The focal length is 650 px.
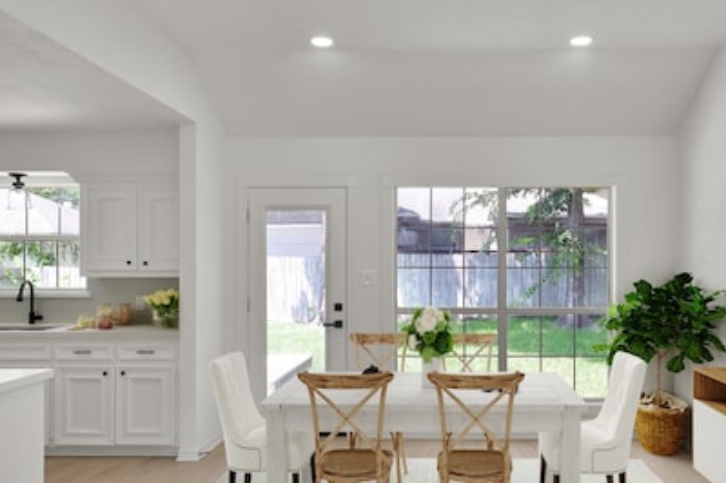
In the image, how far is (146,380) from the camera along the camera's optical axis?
4859 mm

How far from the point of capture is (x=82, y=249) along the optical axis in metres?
5.27

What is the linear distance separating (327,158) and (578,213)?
214 centimetres

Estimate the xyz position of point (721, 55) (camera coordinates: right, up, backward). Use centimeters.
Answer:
(244, 127, -422)

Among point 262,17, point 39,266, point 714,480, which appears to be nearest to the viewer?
point 714,480

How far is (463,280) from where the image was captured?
17.9ft

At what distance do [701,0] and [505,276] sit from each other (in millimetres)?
2586

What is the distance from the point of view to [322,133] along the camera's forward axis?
214 inches

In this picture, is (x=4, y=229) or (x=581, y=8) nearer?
(x=581, y=8)

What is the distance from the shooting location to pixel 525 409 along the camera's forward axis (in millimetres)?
2976

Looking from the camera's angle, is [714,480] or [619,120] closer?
[714,480]

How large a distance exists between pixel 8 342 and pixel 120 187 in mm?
1334

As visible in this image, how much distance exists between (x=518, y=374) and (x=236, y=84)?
10.7 ft

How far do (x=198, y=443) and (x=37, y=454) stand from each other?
1.84 meters

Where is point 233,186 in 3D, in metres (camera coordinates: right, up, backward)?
(-1.04, 0.45, -5.53)

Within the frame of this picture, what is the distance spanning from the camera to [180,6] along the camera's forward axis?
3.91 metres

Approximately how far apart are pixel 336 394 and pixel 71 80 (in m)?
2.24

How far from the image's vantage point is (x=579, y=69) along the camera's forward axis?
15.1 ft

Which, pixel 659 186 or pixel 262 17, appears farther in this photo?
pixel 659 186

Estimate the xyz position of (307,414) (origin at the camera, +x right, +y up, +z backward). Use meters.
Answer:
(-0.26, -0.83, -3.15)

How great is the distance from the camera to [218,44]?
458cm

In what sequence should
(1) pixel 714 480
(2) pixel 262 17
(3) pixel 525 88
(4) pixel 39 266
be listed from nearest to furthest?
(1) pixel 714 480, (2) pixel 262 17, (3) pixel 525 88, (4) pixel 39 266

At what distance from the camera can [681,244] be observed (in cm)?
493
